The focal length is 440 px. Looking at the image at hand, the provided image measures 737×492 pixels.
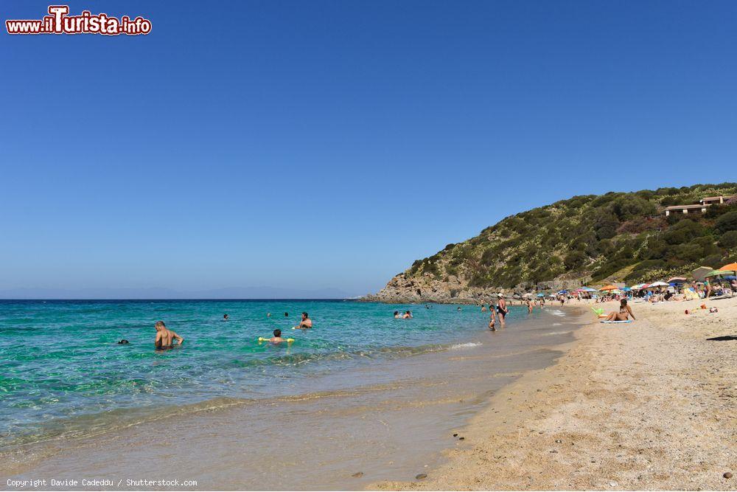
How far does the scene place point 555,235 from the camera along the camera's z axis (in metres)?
76.9

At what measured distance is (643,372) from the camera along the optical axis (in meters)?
8.11

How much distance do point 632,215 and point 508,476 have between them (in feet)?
259

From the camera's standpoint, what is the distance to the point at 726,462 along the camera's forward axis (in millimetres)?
3689

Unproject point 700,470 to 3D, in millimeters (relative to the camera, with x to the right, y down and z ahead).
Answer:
(2725, 1845, 3600)

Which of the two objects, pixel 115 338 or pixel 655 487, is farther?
pixel 115 338

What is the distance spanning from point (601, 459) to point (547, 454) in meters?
0.51

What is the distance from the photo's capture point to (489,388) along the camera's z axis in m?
8.46

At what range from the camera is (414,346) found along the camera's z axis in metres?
17.0

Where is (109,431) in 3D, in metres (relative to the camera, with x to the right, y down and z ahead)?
(-3.88, 2.78, 6.57)

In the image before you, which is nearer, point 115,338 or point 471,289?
point 115,338

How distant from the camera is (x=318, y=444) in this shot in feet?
18.3

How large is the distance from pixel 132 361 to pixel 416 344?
33.6 ft

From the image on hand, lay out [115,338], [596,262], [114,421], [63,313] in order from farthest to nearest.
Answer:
[596,262]
[63,313]
[115,338]
[114,421]

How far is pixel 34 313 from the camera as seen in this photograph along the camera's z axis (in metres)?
52.3

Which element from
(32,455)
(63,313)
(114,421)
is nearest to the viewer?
(32,455)

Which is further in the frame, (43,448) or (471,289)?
(471,289)

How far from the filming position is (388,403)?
7.73 meters

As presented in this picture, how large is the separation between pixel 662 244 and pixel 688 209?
16.5m

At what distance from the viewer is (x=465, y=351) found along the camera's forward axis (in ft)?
49.8

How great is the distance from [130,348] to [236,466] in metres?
14.3

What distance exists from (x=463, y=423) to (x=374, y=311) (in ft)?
162

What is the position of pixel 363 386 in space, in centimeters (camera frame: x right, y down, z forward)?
(-10, 303, 950)
